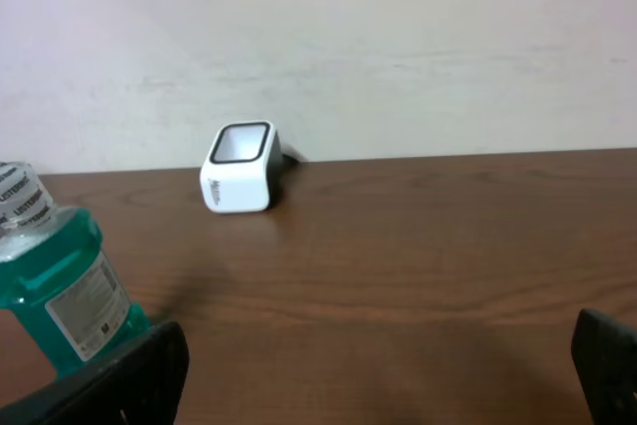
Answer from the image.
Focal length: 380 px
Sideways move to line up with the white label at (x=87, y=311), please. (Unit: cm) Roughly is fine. Something like 20 cm to the left.
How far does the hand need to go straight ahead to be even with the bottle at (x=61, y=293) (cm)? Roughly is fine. It's 13 cm.
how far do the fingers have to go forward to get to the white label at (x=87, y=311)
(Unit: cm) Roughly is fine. 14 cm or so.
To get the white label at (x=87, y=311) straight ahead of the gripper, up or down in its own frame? Move down.
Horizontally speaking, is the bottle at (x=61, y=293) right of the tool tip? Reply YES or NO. NO
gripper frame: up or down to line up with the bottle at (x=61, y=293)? You'd move down.
